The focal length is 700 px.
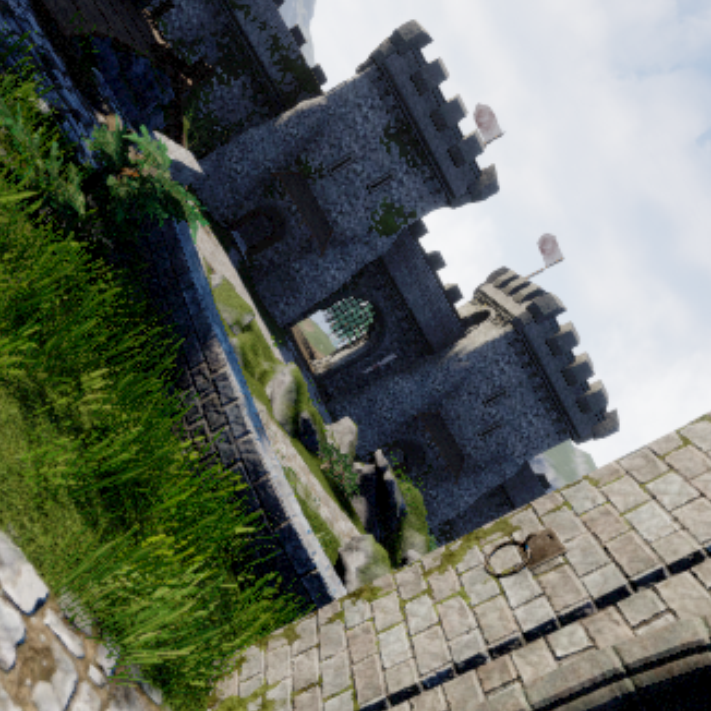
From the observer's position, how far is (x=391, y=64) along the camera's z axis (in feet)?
144

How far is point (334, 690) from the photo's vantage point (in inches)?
149

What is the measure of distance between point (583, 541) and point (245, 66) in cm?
4768

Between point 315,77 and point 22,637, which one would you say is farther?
point 315,77

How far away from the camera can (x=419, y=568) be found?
4333 millimetres

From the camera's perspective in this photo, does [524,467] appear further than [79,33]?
Yes

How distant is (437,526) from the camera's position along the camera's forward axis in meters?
56.8

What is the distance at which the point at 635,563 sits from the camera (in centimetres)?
358

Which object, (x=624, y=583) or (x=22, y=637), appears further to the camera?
(x=624, y=583)

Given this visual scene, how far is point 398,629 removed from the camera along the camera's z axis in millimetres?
3958

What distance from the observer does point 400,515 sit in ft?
73.4

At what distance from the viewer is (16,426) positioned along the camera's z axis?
3.82 m

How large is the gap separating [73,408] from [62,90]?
5.86 m

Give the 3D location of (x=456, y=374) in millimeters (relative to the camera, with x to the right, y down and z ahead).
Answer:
(6841, 1320, 50427)

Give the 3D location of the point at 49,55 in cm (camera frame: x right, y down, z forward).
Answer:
(-414, -403, 898)

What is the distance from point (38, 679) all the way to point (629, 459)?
338 centimetres

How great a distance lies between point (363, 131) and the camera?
45.3 metres

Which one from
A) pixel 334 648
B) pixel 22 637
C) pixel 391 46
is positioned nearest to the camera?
pixel 22 637

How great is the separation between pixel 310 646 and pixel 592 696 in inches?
72.1

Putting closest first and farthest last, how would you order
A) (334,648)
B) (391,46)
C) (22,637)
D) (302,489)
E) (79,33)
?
(22,637), (334,648), (79,33), (302,489), (391,46)

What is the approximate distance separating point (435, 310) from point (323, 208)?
1176cm

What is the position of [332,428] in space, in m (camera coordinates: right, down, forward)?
(-0.93, 2.56, 24.46)

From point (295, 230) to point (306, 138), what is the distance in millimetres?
5882
